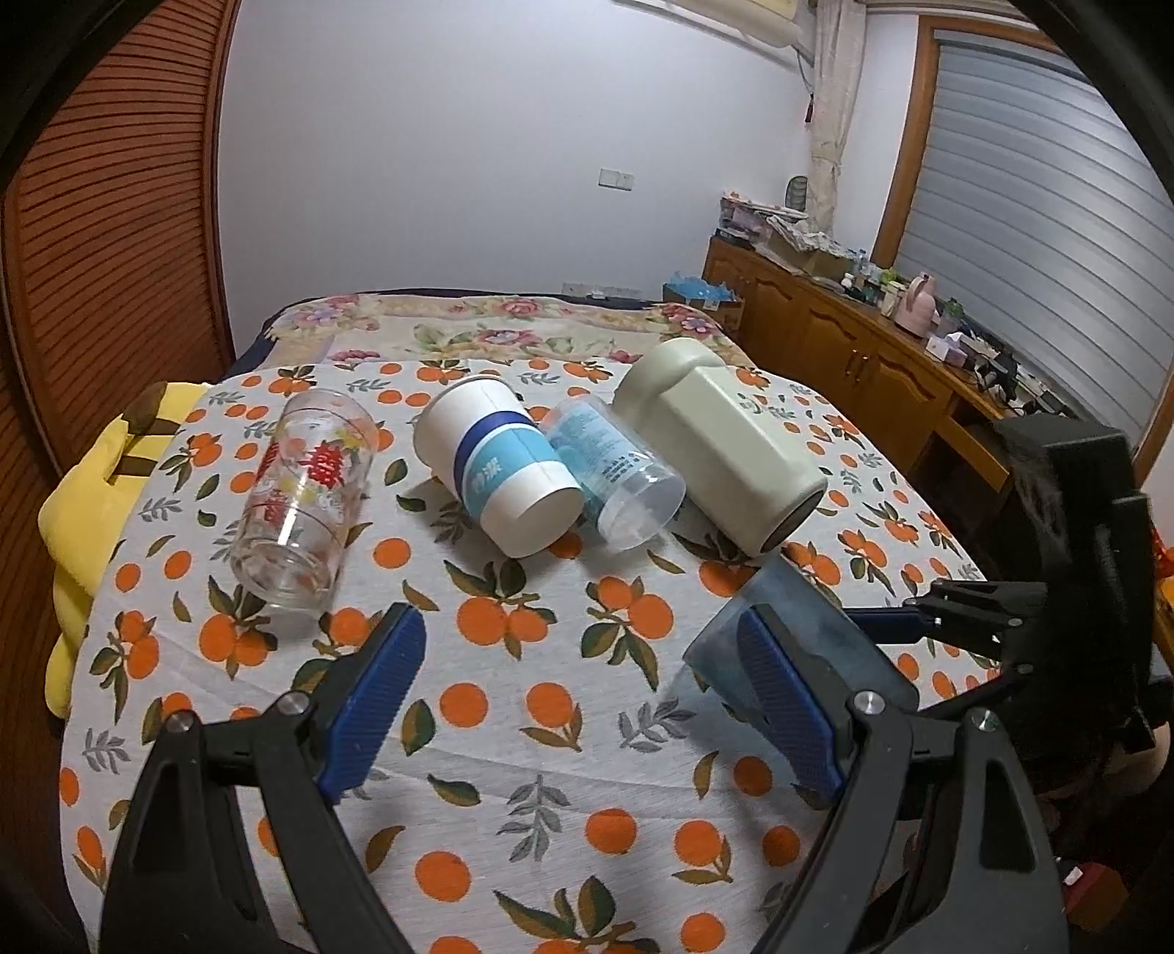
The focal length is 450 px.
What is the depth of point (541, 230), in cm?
188.2
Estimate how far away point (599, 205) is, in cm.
185.8
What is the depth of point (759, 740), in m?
0.18
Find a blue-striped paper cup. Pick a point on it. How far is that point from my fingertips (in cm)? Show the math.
Where the fingertips would meet: at (583, 605), depth ≈ 13.1 cm
Blue-striped paper cup: at (475, 435), depth ≈ 22.2 cm
Ahead = object depth - fingertip depth = 22.2 - 13.1 = 9.1 cm
Right of the fingertips ≈ -5.5 cm
Down from the fingertips ≈ -6.1 cm
Straight-line distance = sqrt(ahead^2 + right^2 + down^2) = sqrt(9.1^2 + (-5.5)^2 + (-6.1)^2) = 12.3 cm
